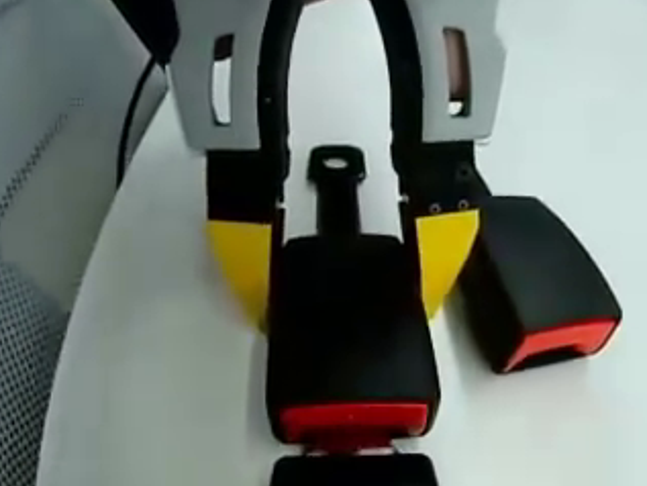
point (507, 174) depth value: 228 millimetres
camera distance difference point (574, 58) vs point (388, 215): 162 millimetres
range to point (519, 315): 133 millimetres
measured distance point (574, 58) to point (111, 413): 483 millimetres
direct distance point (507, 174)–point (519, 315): 120 millimetres
